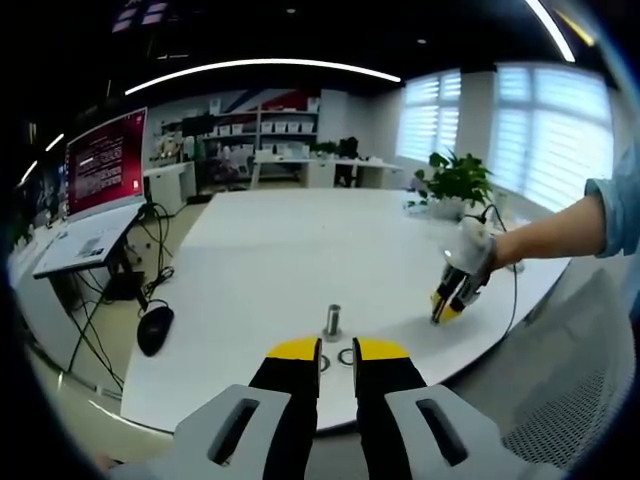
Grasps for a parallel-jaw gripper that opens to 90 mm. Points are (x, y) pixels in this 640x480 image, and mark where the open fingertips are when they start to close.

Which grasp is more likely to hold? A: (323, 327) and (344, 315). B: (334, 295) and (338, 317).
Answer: A

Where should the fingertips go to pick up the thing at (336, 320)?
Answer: [[319, 323], [346, 319]]

